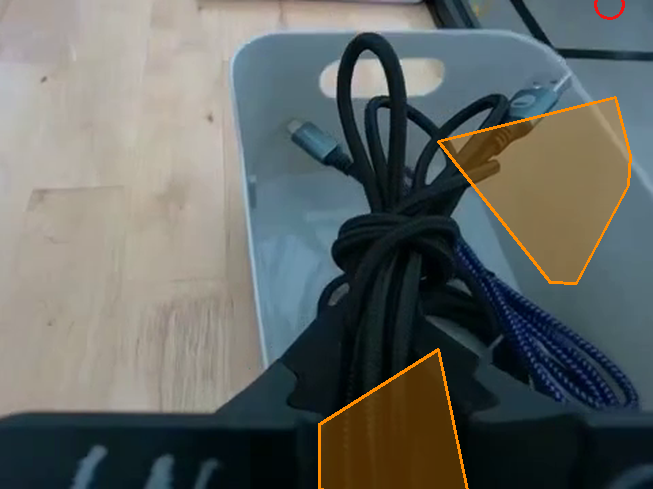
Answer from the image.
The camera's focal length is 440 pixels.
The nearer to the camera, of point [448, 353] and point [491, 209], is point [448, 353].
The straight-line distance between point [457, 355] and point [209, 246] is fifteen centimetres.
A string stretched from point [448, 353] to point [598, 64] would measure two hundred twenty-seven centimetres.
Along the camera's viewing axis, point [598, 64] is one hundred eighty-nine centimetres out.
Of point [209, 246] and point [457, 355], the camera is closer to point [457, 355].
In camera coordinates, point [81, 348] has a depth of eighteen centimetres.
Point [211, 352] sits eighteen centimetres from the camera.
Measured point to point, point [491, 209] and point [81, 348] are twenty centimetres apart.
